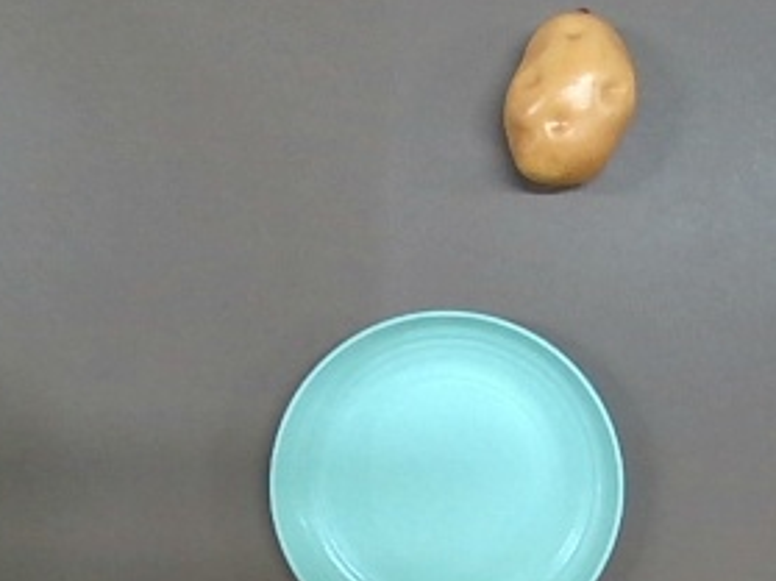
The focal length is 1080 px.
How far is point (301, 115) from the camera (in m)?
0.61
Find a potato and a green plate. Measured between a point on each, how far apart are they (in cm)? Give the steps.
Potato: pixel (568, 104), depth ~ 55.3 cm
Green plate: pixel (446, 465), depth ~ 61.2 cm
Difference in the image plane ~ 20.2 cm
Depth difference = 61.2 - 55.3 = 5.9 cm
Straight-line distance = sqrt(difference in the image plane**2 + depth difference**2) = sqrt(20.2**2 + 5.9**2) = 21.0 cm
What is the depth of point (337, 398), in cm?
60.4
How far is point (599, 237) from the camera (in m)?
0.61
